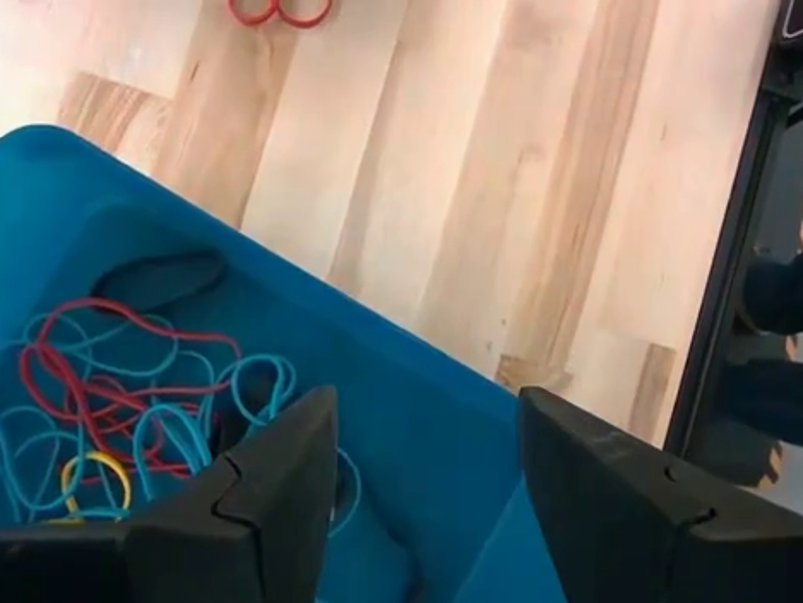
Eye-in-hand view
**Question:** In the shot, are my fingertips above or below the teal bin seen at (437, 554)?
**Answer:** Above

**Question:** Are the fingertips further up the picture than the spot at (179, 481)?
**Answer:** Yes

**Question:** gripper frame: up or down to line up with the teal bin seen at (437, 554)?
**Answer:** Down

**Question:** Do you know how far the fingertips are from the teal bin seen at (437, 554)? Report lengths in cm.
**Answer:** About 17.9cm

